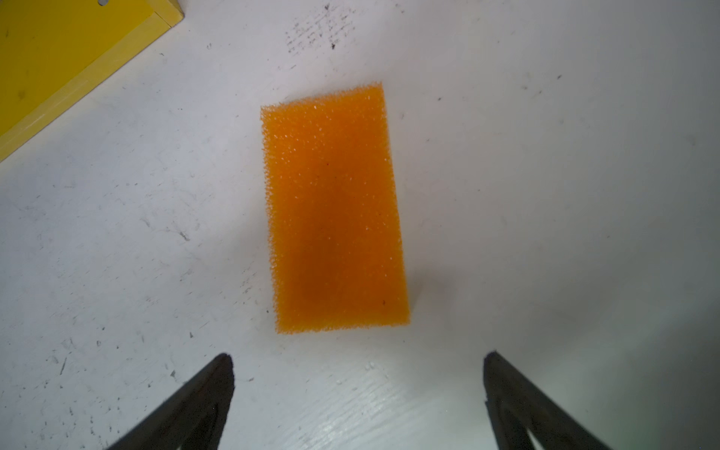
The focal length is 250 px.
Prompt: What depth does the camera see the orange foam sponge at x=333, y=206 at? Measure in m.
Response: Somewhere near 0.130 m.

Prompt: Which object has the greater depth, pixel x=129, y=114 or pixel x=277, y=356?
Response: Pixel x=129, y=114.

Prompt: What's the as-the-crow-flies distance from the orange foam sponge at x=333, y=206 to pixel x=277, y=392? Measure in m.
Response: Estimated: 0.107 m.

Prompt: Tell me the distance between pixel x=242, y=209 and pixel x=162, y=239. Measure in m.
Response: That's roughly 0.060 m.

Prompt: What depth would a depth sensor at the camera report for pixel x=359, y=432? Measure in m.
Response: Its depth is about 0.137 m.

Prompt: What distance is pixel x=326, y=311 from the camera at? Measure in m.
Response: Its depth is about 0.125 m.

